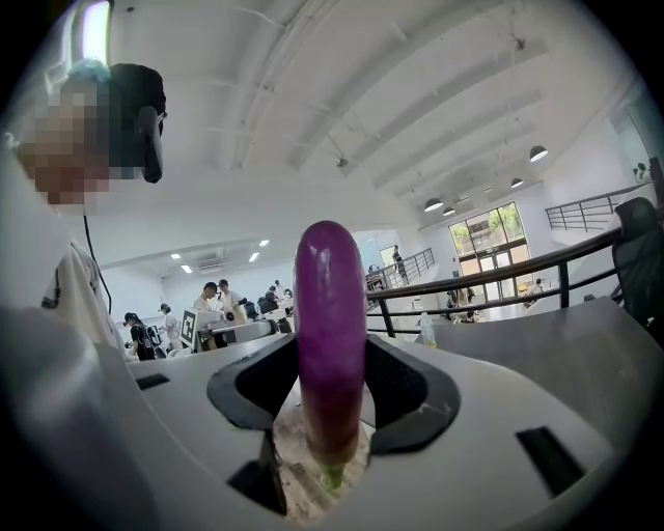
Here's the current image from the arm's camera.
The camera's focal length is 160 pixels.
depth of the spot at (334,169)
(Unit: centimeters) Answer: 361.6 cm
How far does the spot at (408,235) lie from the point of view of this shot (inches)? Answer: 247.7 in
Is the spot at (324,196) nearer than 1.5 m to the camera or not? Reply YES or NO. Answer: NO
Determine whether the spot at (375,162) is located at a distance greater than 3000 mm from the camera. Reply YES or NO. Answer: YES
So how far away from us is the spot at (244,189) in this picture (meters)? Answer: 2.327 m
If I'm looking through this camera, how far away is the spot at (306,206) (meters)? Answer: 3.088 m
